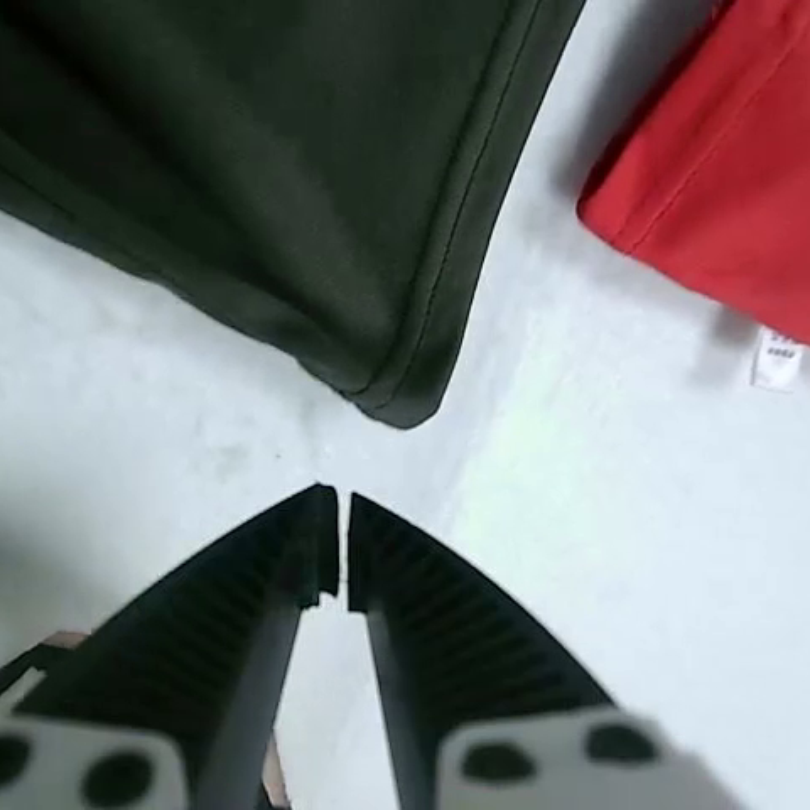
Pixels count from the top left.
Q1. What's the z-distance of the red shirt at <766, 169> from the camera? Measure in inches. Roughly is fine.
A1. Estimated at 7 inches.

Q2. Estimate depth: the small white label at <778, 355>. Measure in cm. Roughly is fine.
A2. Looks like 21 centimeters.

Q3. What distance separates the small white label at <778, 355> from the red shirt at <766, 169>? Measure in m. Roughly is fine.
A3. The distance is about 0.06 meters.

